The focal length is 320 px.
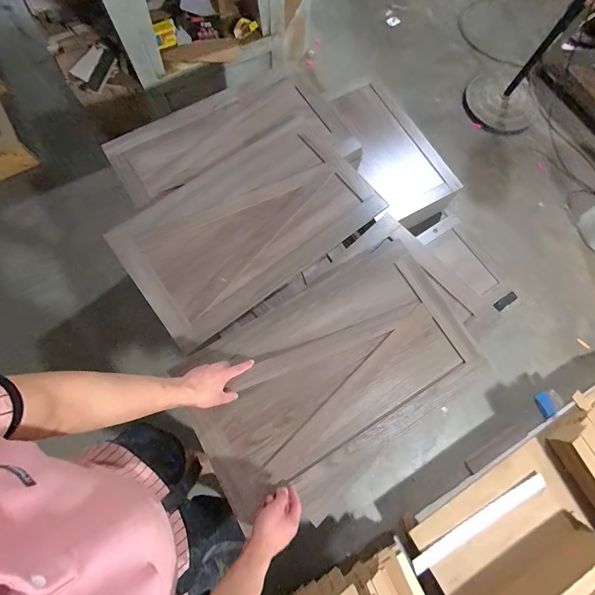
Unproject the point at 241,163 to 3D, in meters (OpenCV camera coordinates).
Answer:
(-0.164, -0.395, 0.954)

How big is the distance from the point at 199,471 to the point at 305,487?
0.22 metres

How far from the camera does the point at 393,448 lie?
1439 millimetres

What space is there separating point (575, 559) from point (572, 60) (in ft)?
7.83

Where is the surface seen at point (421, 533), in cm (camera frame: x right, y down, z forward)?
(45.5, 86.5, 120.0)

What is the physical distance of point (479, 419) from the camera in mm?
1460

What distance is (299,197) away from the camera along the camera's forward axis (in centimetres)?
91.0

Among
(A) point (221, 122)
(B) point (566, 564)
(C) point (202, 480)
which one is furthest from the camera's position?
(B) point (566, 564)

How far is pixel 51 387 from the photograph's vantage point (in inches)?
15.43

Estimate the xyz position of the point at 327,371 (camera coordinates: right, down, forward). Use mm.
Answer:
(70, 173, 759)

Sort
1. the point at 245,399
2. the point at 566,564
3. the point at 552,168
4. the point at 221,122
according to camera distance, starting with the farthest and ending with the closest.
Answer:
1. the point at 552,168
2. the point at 566,564
3. the point at 221,122
4. the point at 245,399

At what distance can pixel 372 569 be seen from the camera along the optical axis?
1.08m

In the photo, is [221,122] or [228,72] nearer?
[221,122]

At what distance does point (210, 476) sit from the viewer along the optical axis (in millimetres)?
665

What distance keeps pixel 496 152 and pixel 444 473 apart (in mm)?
1820

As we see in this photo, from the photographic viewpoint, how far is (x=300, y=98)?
1.13 m

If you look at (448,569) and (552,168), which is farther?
(552,168)

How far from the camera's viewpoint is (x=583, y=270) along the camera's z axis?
1.71 metres

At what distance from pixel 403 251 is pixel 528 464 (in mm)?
1042

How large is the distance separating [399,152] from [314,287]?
1131mm

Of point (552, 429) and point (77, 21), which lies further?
point (77, 21)

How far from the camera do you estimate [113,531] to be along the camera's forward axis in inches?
12.53

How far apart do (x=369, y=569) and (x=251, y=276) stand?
1061 millimetres
